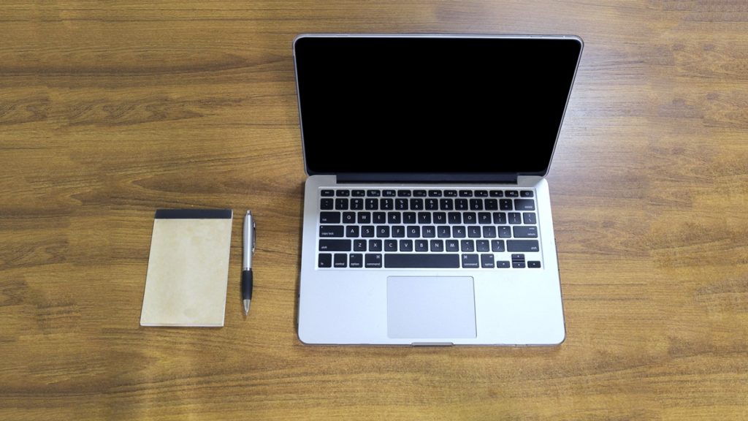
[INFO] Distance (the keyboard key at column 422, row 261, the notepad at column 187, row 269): 28.8 cm.
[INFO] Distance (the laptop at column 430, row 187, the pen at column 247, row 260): 24.7 cm.
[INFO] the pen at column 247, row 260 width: 1.1 cm.
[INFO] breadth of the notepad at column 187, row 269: 9.9 cm.
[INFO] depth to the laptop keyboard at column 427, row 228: 92.9 cm.
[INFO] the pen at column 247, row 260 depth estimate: 91.4 cm.
